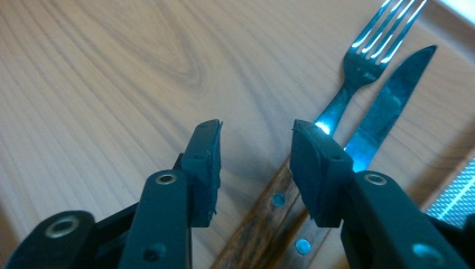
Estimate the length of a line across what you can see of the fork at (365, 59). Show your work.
Real size: about 2.4 cm
Edges: (349, 48), (383, 71)
Size in the image = sqrt((383 - 349)^2 + (71 - 48)^2) = 41 px
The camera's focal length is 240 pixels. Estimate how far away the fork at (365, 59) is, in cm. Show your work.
Depth = focal length * real size / size in the image = 240 * 2.4 / 41 = 14.0 cm
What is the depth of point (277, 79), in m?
0.140
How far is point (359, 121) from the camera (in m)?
0.132
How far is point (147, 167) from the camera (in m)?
0.122
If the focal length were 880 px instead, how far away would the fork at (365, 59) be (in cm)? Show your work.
Depth = focal length * real size / size in the image = 880 * 2.4 / 41 = 51.5 cm
